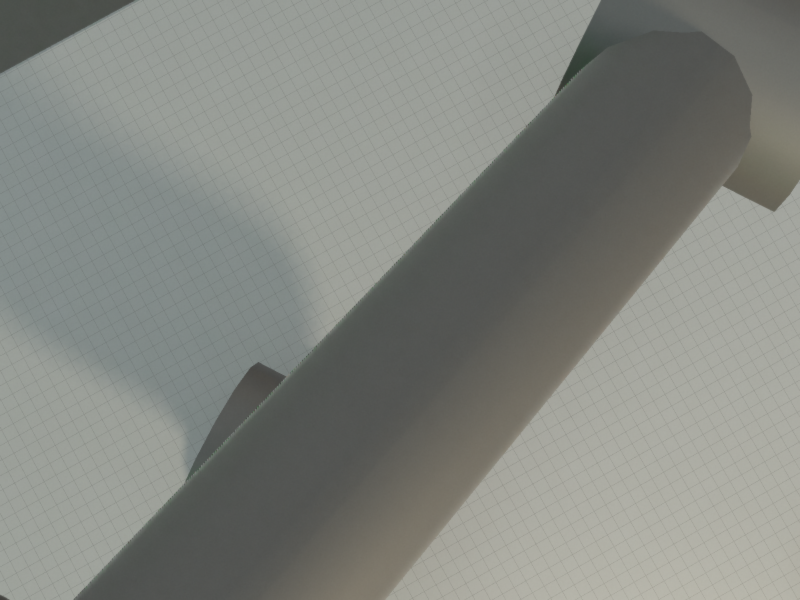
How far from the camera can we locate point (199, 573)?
0.490m

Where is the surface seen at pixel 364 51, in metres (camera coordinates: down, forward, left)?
(-0.155, 1.058, 0.022)

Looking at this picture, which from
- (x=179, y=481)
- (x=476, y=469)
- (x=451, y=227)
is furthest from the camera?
(x=179, y=481)

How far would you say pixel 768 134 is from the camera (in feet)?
2.163

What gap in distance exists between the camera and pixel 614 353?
103.7 centimetres

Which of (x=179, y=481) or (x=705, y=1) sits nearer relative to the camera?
(x=705, y=1)

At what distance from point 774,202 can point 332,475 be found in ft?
0.849

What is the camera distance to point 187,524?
19.83 inches

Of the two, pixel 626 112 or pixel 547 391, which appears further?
pixel 626 112

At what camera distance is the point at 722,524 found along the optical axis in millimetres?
1026

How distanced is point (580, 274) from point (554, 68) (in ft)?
1.606

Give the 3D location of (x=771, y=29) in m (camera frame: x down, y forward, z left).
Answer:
(-0.104, 0.654, -0.143)

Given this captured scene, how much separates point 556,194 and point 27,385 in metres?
0.534

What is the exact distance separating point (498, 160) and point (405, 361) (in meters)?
0.111

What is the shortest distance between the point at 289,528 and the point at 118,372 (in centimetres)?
55.3

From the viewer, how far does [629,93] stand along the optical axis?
2.069 ft

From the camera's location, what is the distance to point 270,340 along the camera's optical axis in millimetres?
1040

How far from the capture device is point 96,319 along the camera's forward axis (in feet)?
3.419

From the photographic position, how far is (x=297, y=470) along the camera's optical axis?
51.4 cm

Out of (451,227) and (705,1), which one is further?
(705,1)

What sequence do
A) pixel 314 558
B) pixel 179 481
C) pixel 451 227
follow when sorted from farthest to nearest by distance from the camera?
1. pixel 179 481
2. pixel 451 227
3. pixel 314 558

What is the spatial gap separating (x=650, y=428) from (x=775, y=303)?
10.9 centimetres

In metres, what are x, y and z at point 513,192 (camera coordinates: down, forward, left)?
(-0.038, 0.596, -0.040)
